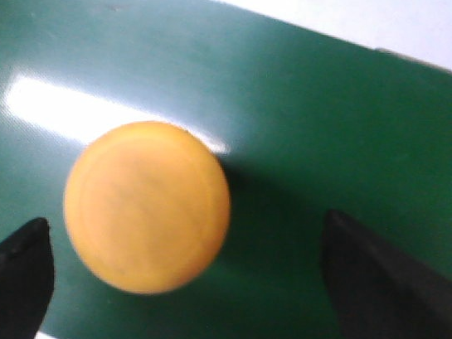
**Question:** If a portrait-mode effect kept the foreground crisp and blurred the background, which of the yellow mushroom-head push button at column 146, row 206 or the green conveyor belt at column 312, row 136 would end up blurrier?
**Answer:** The green conveyor belt.

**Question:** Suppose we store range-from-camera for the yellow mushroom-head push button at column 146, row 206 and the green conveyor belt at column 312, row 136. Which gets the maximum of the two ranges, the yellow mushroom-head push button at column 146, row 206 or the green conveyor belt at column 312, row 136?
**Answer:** The green conveyor belt.

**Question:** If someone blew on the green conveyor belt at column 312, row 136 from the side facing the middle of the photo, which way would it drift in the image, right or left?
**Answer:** Right.

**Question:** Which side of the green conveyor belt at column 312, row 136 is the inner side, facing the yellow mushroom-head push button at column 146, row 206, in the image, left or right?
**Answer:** Left.

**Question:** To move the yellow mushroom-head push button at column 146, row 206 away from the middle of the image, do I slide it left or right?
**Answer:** Left.

